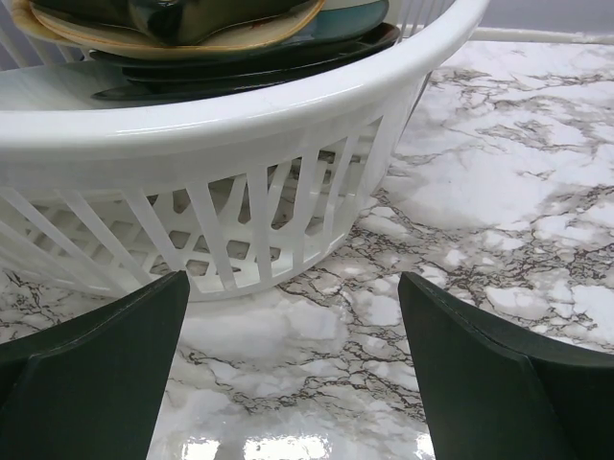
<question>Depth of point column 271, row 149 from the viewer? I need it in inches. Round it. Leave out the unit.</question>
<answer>5</answer>
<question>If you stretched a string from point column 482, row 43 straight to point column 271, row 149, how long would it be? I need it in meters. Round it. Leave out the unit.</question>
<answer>0.42</answer>
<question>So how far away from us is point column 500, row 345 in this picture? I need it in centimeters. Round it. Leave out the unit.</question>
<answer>8</answer>
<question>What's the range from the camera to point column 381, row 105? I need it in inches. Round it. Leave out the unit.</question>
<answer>6</answer>
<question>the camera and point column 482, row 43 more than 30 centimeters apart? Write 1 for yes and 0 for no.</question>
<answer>1</answer>
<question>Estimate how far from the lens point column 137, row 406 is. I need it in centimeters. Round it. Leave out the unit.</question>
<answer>11</answer>
